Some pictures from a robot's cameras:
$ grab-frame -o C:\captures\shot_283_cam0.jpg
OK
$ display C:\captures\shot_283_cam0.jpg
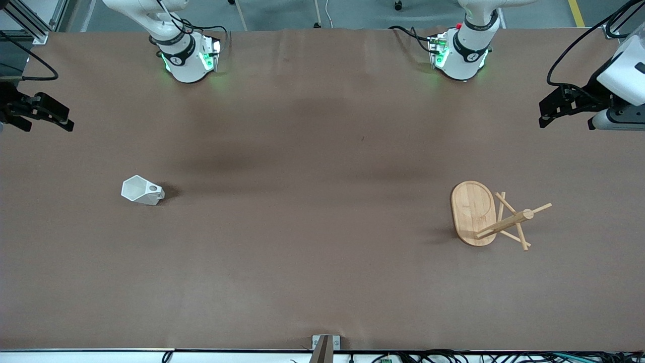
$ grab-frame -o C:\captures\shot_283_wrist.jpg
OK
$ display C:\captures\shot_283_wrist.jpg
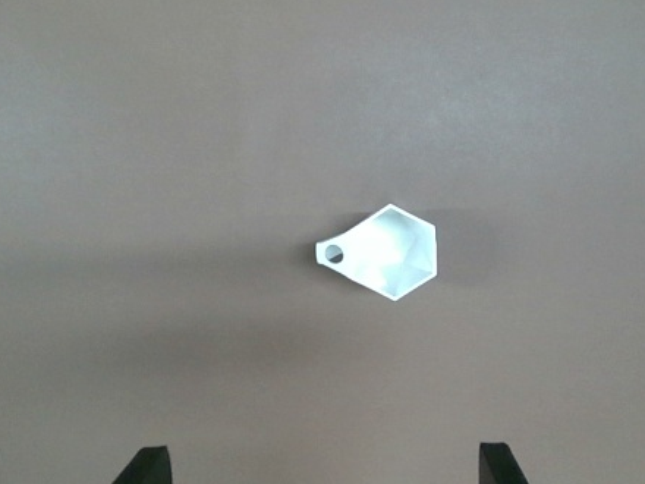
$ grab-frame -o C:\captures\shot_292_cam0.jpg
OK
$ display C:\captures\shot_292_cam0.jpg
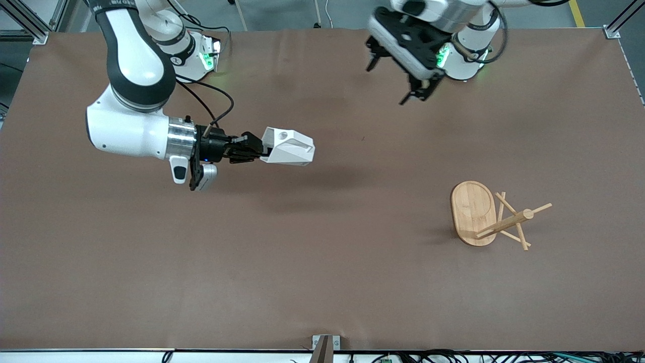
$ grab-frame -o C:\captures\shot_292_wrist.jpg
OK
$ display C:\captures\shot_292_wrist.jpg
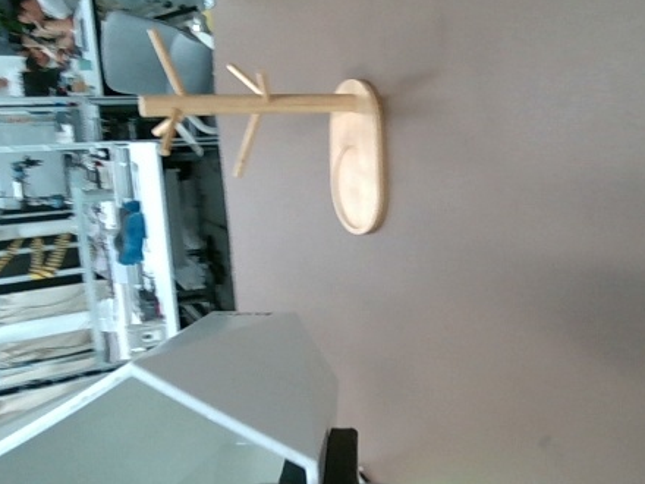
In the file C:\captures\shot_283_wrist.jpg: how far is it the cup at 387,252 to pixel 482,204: 11.8cm
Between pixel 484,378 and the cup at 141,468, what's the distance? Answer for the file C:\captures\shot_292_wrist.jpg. 52.2cm
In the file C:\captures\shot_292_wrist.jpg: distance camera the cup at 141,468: 18.1cm
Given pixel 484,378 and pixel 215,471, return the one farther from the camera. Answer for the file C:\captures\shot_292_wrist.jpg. pixel 484,378
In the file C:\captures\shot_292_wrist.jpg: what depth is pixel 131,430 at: 17.7cm
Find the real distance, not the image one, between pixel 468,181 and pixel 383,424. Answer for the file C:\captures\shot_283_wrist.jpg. 28.4cm
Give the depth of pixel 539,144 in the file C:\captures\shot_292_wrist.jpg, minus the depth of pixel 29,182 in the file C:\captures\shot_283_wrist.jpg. -10.7cm
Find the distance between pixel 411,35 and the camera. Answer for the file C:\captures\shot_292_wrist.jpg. 67.5cm
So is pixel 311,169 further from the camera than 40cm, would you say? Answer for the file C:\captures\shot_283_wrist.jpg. yep
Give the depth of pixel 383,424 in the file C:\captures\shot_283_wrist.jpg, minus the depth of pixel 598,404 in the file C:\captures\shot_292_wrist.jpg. 13.8cm
